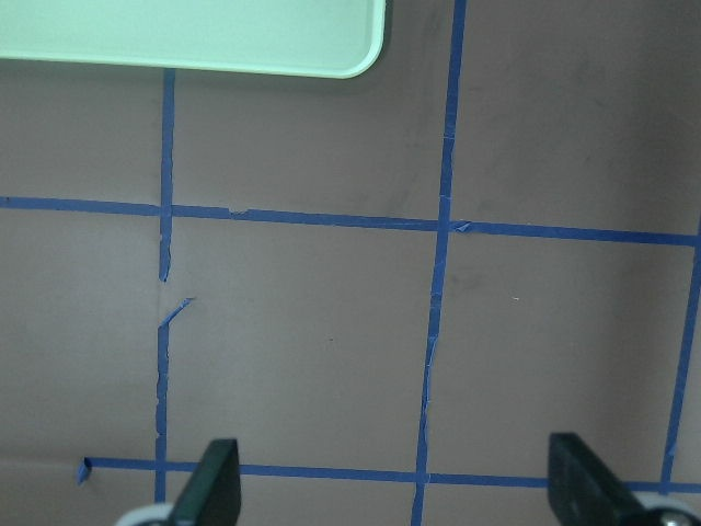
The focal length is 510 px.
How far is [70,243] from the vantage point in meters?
0.447

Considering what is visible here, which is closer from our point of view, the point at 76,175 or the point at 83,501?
the point at 76,175

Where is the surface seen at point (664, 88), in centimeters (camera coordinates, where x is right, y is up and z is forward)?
(27.1, 15.3, 43.9)

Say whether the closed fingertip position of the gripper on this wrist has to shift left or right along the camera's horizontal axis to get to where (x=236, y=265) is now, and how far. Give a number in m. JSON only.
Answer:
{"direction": "left", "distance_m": 0.115}

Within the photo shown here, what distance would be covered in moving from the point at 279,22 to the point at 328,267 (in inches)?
8.30

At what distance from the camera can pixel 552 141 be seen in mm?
444

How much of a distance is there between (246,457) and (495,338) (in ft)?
0.845

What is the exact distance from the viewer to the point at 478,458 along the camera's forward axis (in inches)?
19.04

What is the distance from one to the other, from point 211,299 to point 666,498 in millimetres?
477

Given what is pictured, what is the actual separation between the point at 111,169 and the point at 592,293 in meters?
0.441

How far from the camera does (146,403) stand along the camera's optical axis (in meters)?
0.469

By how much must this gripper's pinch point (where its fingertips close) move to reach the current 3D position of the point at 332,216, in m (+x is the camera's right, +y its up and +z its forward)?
(-0.030, 0.100, 0.288)

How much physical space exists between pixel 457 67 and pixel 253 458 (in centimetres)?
39.8

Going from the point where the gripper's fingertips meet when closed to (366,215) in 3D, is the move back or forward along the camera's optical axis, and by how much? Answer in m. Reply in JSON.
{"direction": "forward", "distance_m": 0.289}

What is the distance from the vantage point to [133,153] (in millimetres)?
438

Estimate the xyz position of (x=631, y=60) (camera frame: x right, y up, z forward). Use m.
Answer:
(0.240, 0.175, 0.435)

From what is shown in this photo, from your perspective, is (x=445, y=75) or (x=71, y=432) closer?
(x=445, y=75)

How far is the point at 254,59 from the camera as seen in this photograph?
0.428m

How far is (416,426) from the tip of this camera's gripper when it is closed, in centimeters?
33.5

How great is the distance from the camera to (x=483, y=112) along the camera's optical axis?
17.29 inches

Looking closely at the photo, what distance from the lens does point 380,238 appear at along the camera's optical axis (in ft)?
1.484

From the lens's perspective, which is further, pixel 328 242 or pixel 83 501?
pixel 83 501

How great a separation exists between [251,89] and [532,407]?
38.4 centimetres

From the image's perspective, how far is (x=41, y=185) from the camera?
0.440 meters

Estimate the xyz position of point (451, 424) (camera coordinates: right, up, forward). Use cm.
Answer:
(9.4, -15.0, 47.8)
